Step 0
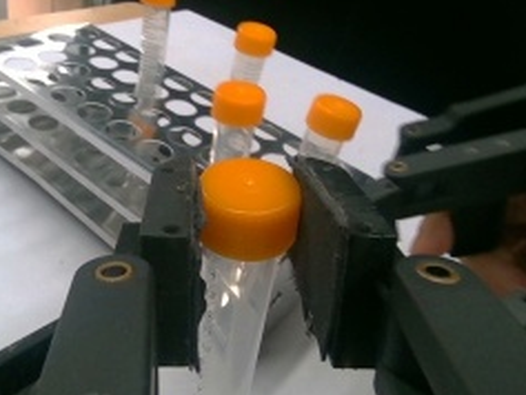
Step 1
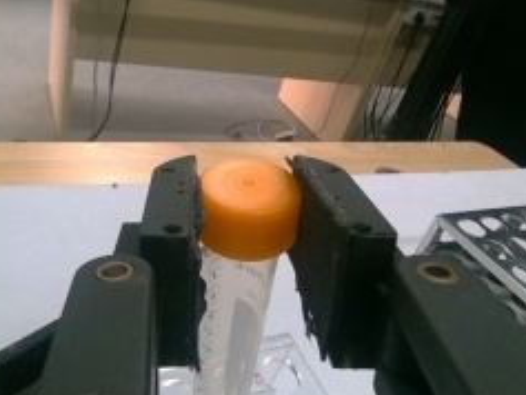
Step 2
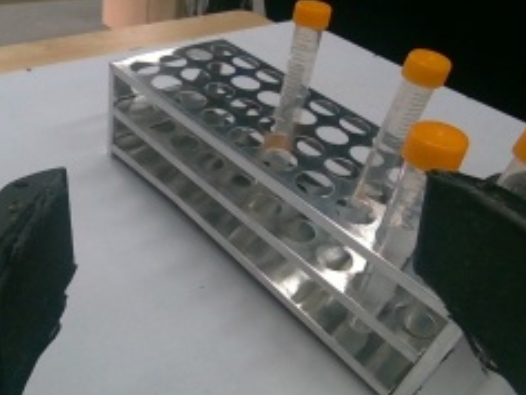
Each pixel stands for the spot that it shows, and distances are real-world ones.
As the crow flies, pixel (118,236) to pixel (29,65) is 0.275 m.
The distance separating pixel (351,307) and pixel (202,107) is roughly 0.135 m.
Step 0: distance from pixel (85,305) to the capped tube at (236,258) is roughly 0.036 m
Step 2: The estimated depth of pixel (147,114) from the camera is 0.308 m.
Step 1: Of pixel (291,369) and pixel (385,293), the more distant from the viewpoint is pixel (291,369).
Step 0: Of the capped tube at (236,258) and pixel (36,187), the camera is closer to the capped tube at (236,258).
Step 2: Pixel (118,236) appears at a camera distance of 0.282 m.
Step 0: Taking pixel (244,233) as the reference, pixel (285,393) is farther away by 0.145 m.
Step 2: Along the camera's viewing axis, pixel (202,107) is 0.275 m out.
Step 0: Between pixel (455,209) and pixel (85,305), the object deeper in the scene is pixel (455,209).
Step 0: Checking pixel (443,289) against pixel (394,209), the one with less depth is pixel (443,289).
